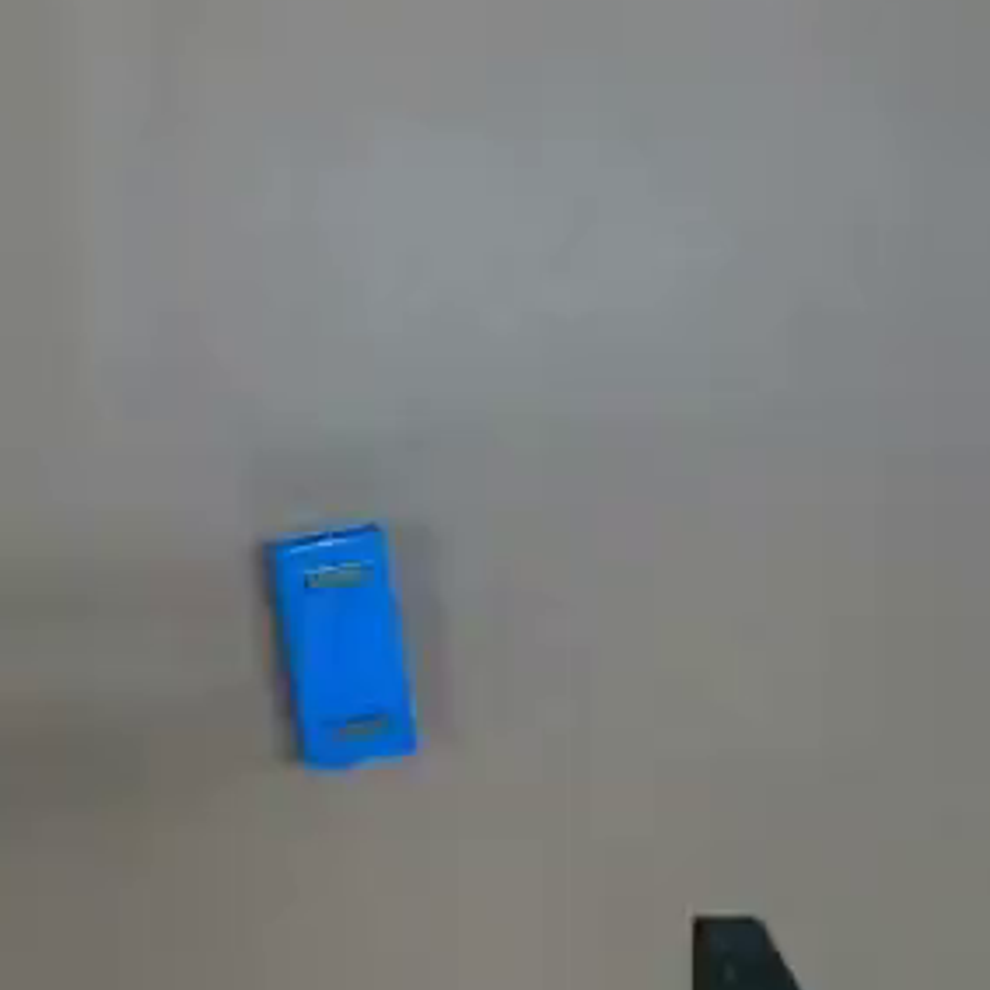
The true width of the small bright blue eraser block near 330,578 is 5 centimetres.
